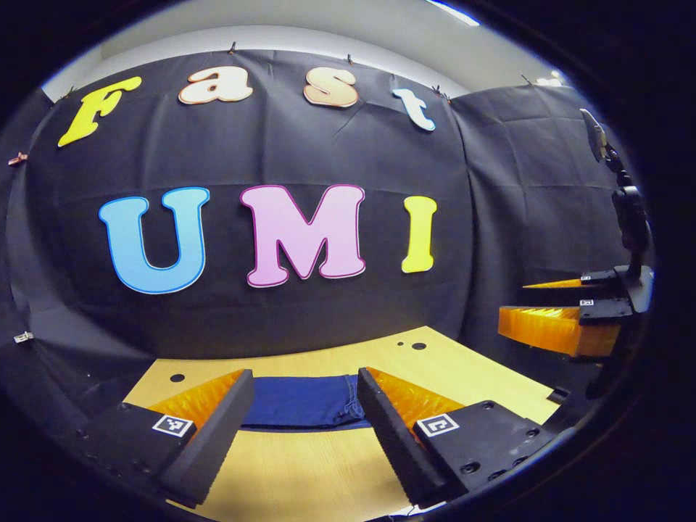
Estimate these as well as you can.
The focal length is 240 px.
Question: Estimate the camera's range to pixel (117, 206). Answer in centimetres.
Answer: 35.2 cm

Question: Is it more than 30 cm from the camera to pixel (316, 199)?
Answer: yes

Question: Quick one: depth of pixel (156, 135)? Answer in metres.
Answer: 0.351 m

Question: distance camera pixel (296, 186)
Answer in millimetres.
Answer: 556 mm

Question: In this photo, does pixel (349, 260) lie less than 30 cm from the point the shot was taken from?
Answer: no

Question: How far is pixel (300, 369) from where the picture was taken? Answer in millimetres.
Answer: 610 mm

